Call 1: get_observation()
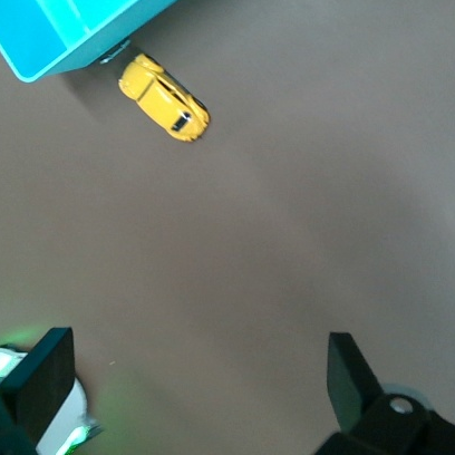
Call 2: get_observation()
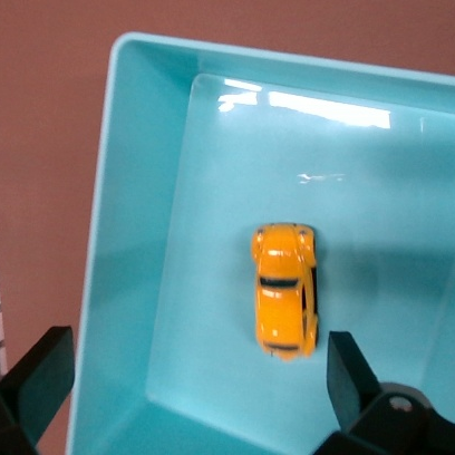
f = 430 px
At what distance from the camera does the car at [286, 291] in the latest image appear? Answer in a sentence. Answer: The z-distance from the camera to the car at [286, 291] in the latest image is 30.4 cm.
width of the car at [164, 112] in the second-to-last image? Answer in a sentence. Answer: In reality, the car at [164, 112] in the second-to-last image is 4.5 cm wide.
